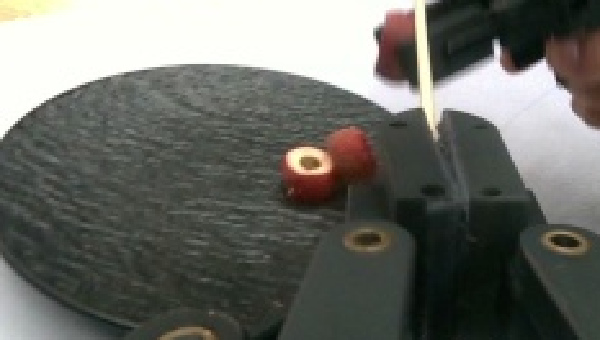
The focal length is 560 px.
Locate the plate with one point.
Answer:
(145, 184)

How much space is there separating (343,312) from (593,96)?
10.02 inches

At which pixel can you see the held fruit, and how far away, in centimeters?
[395, 42], 25.7 centimeters

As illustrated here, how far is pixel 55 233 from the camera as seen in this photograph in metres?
0.233

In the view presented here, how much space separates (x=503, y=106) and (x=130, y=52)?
10.68 inches

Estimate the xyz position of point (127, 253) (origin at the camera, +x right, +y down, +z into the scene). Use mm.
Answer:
(-67, 34, 234)

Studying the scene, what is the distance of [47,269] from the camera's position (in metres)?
0.212

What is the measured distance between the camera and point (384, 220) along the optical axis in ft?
0.304

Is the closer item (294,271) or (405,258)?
(405,258)

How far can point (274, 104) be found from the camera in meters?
0.341

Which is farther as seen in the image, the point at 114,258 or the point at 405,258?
the point at 114,258

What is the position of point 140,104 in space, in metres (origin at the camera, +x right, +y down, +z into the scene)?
(-0.083, -0.034, 0.322)

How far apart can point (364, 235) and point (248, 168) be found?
21.7 centimetres

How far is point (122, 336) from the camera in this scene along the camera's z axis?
0.720 ft

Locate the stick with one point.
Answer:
(421, 19)

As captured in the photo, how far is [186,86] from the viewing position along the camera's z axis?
1.121 feet

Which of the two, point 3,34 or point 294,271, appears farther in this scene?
point 3,34

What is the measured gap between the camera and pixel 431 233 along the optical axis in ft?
0.283

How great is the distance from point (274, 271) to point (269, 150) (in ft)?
0.302

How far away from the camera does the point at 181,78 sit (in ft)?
1.130
